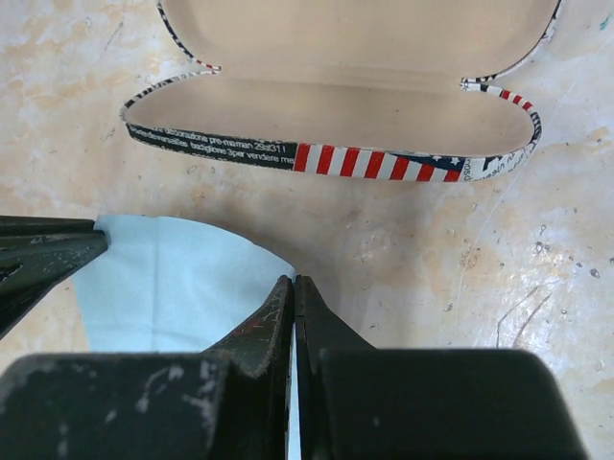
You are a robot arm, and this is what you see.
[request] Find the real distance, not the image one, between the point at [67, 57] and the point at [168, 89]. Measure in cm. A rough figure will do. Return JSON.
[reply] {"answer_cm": 10}
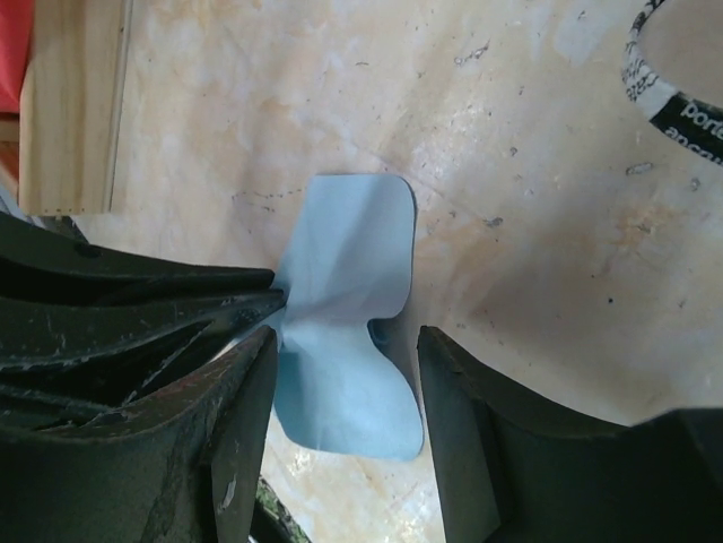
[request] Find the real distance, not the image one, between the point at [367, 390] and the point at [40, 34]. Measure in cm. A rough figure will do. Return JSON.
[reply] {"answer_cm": 26}
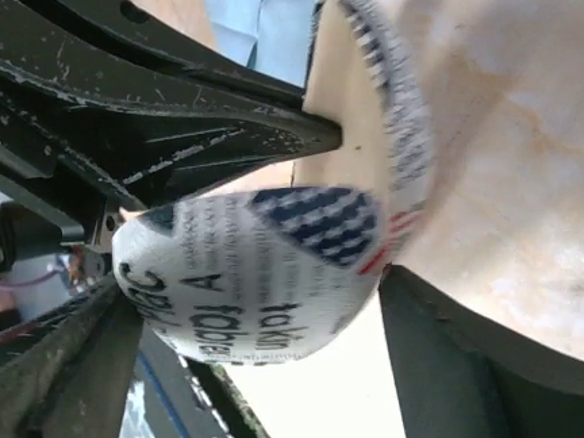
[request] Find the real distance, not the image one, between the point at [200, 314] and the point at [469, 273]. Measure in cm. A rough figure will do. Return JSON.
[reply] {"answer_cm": 13}
